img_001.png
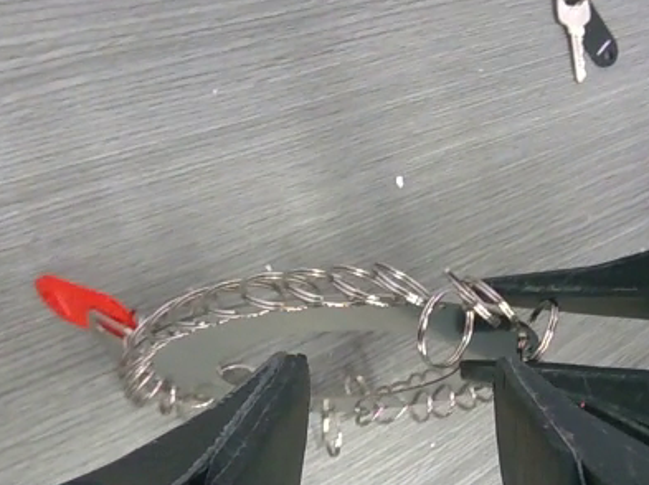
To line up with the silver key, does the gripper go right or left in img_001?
Right

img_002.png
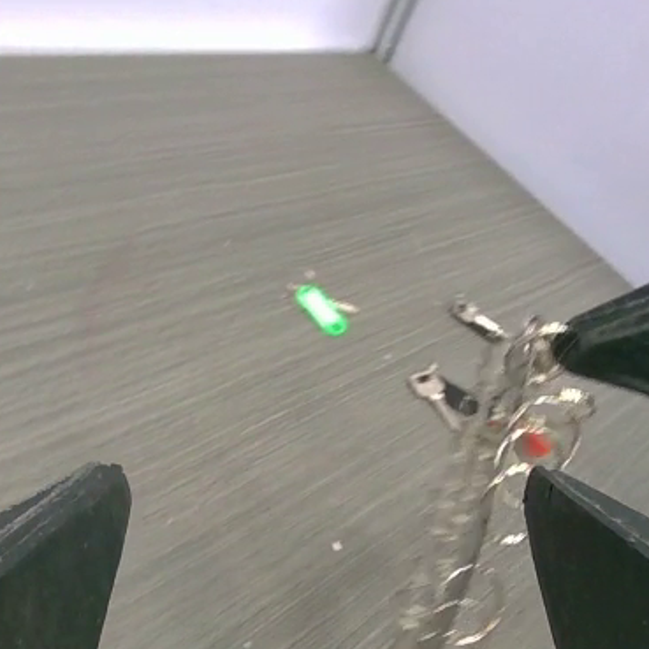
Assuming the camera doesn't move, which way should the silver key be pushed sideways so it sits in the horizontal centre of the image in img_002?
Left

